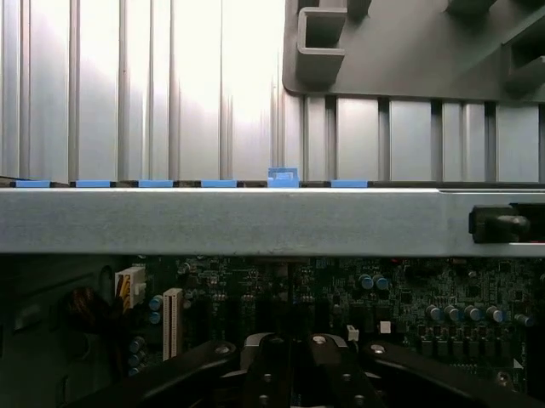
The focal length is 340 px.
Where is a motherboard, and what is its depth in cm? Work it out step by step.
Location: (464, 314)
Edges: (134, 308), (532, 325)
Size in pixels = √((532 − 134)² + (325 − 308)²) = 398 px
Physical size ≈ 27.0 cm
Distance from the camera = focal length × physical size ÷ size in pixels = 340 × 27.0 ÷ 398 = 23.1 cm
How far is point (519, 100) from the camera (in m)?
0.25
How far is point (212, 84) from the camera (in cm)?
25.4
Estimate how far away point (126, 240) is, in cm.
8.4
